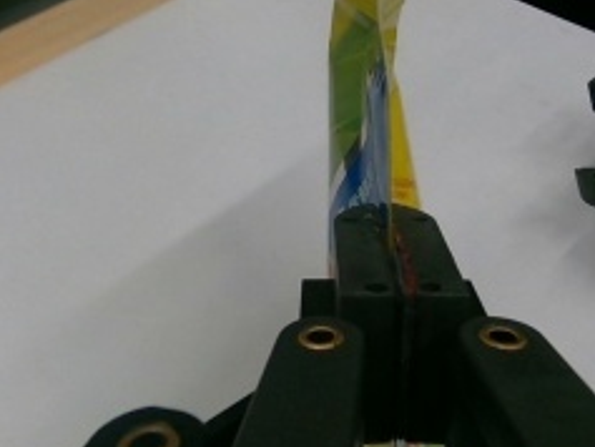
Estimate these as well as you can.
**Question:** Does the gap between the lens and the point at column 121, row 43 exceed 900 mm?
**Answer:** no

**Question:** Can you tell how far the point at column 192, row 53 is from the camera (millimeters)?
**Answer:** 387 mm

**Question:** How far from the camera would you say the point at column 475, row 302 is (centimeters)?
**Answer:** 8.5 cm

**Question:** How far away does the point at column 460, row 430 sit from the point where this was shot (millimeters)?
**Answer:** 74 mm

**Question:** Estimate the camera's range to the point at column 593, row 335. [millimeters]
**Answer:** 255 mm

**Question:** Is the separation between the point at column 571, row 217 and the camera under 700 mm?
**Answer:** yes

